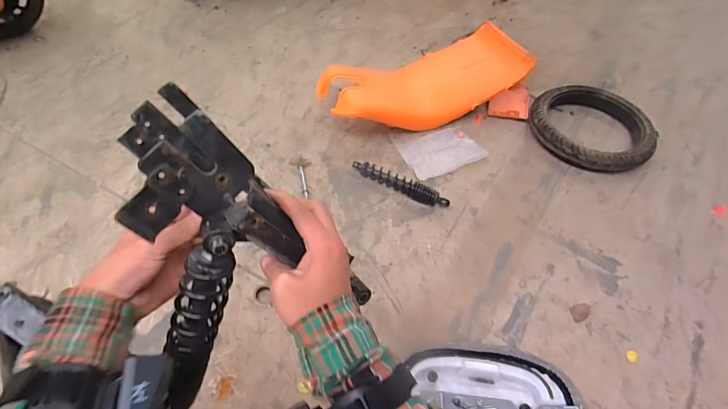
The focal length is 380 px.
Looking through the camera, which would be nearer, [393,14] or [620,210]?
[620,210]

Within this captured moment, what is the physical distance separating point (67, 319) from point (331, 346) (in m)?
0.208

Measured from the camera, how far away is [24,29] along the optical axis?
1.461 m

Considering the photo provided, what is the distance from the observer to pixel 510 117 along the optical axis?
1300 millimetres

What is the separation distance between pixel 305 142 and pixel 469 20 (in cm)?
107.6

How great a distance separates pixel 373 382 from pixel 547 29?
6.020ft

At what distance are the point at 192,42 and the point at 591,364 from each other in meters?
1.671

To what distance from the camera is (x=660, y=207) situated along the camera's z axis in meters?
1.160

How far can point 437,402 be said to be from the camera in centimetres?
73.0

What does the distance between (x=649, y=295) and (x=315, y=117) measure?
41.19 inches

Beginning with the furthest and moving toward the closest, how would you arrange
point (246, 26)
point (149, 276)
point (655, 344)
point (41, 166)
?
point (246, 26) > point (41, 166) > point (655, 344) > point (149, 276)

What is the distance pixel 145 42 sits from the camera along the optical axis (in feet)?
4.856

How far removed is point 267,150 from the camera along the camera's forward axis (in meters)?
1.158

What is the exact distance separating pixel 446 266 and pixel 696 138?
3.414 feet

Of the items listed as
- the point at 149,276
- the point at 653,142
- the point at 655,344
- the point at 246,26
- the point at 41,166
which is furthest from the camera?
the point at 246,26

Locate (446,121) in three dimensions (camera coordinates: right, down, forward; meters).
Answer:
(0.269, -0.273, 1.264)

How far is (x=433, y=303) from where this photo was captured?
90.1cm

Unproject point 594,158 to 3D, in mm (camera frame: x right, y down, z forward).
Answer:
(680, -136, 1158)

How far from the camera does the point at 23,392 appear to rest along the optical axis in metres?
0.254

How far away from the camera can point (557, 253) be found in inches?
40.09

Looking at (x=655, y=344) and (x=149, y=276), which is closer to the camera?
(x=149, y=276)

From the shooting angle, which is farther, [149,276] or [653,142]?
[653,142]

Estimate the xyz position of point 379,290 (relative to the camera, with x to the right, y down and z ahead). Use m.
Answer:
(0.036, 0.204, 0.909)
